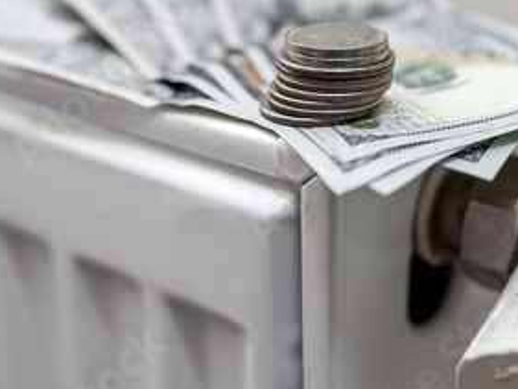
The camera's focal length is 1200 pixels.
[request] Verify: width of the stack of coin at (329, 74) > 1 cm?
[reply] Yep
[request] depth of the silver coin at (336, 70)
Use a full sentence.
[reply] The silver coin at (336, 70) has a depth from the camera of 24.1 cm.
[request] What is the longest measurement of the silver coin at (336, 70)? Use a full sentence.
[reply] At its longest, the silver coin at (336, 70) measures roughly 2.3 cm.
